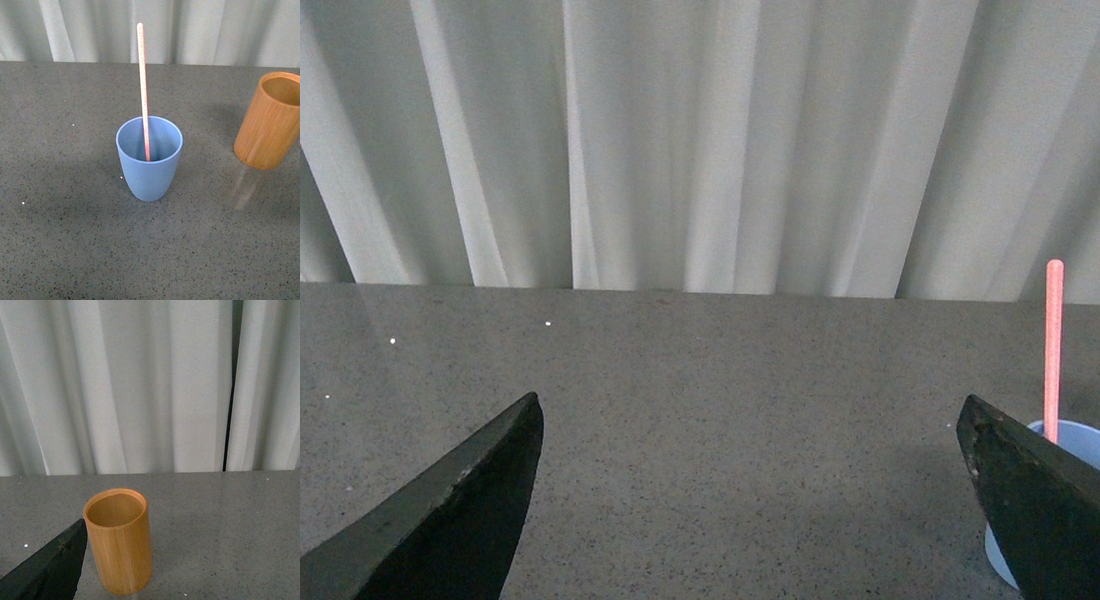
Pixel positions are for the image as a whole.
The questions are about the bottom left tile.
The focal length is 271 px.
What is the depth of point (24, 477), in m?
0.645
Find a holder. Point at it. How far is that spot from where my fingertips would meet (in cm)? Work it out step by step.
Where the fingertips would meet: at (192, 527), depth ≈ 10.0 cm
Holder: at (118, 541), depth ≈ 31.7 cm
Ahead = object depth - fingertip depth = 31.7 - 10.0 = 21.7 cm
Right of the fingertips ≈ -6.9 cm
Down from the fingertips ≈ 6.6 cm
Straight-line distance = √(ahead² + right² + down²) = √(21.7² + (-6.9)² + 6.6²) = 23.7 cm
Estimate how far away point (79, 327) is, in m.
0.502
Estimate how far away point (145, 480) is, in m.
0.629
